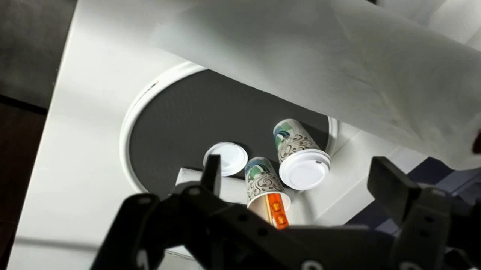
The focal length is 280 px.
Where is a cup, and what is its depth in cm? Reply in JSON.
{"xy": [304, 160], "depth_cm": 45.2}
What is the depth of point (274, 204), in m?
0.559
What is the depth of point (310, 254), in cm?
7.3
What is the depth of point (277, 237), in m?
0.080
